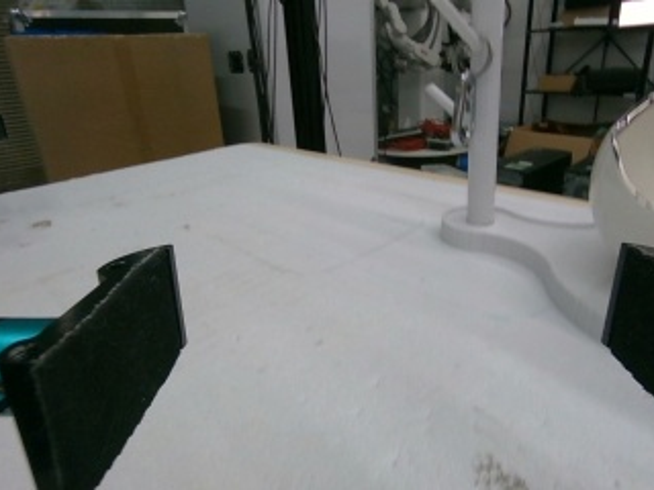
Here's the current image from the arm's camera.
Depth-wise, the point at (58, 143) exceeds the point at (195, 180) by 117.7cm.
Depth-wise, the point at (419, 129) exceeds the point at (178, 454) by 271.2cm.
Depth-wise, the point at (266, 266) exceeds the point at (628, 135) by 7.5cm.
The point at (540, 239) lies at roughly 29.4cm from the camera.
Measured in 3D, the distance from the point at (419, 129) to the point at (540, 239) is 273.7cm.
